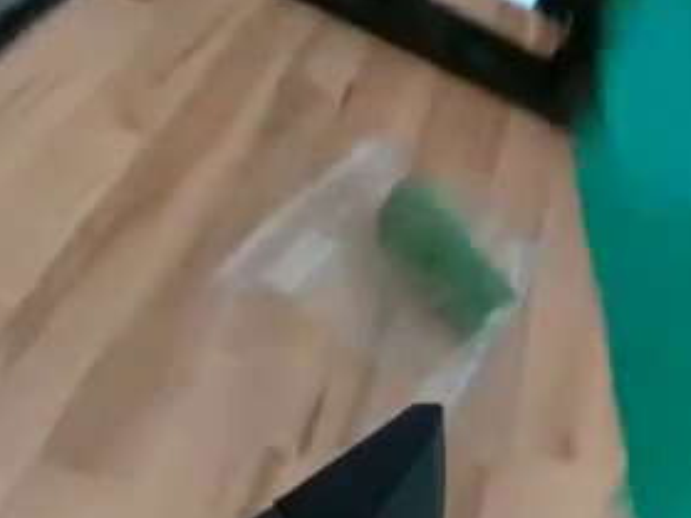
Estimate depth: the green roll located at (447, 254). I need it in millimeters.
502 millimeters
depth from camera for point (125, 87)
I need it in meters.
0.55 meters
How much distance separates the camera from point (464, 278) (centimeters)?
50 centimeters
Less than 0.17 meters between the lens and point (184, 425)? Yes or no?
no
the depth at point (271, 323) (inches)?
18 inches
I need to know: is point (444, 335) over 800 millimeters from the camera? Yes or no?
no
